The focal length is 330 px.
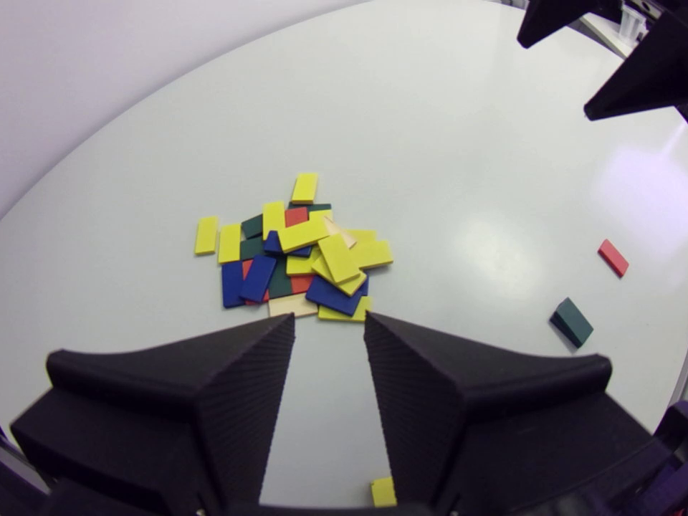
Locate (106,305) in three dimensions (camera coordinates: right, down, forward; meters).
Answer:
(-0.253, 0.057, 0.280)

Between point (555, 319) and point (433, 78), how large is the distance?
1.223ft

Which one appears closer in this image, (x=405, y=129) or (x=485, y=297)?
(x=485, y=297)

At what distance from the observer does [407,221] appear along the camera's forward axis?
30.3 cm

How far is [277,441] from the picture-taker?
0.716 ft

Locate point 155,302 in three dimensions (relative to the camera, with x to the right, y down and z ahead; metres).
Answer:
(-0.184, 0.047, 0.279)

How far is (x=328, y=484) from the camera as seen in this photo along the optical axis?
0.200 meters

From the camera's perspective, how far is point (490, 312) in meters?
0.255

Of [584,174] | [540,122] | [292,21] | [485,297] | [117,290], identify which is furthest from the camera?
[292,21]

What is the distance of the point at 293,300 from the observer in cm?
26.9

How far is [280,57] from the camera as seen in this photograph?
48.4 cm

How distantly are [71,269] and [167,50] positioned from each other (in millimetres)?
441

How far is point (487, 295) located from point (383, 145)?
201 mm

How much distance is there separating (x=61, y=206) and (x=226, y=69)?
0.373 m

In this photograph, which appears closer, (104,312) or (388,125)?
(104,312)

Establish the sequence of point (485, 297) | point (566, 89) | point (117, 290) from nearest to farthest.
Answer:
point (485, 297)
point (117, 290)
point (566, 89)

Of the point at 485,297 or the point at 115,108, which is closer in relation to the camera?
the point at 485,297

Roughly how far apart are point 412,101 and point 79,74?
0.579 m

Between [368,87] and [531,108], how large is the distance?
24.6 centimetres

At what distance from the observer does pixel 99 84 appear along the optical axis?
16.12 inches

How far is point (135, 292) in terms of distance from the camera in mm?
286

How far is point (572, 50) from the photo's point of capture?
19.56 inches

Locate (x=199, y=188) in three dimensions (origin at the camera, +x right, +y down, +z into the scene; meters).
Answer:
(-0.167, -0.079, 0.345)
